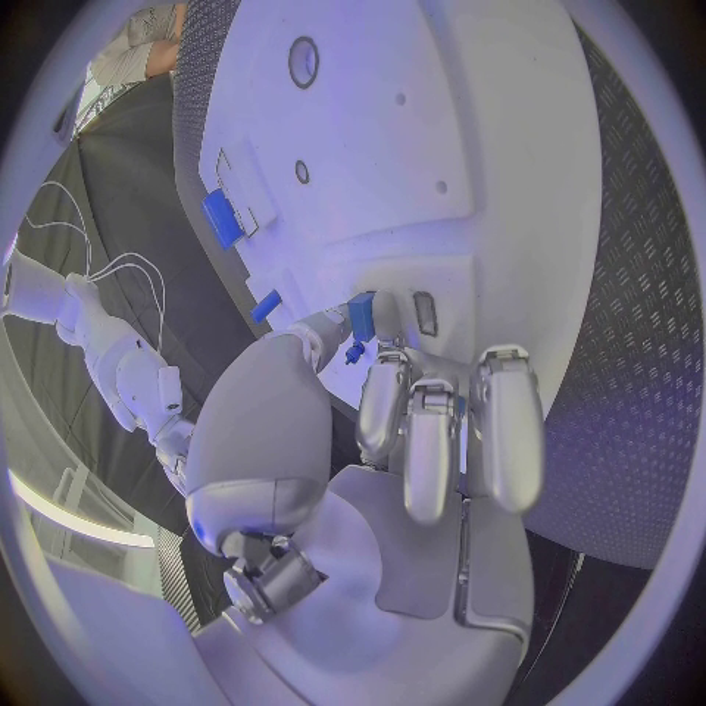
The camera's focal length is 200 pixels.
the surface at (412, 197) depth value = 69 mm.
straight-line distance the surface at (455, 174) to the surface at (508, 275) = 40 mm.
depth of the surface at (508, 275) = 67 mm.
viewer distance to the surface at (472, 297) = 79 mm.
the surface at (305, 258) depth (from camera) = 160 mm.
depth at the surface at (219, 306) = 937 mm.
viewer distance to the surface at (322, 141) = 76 mm.
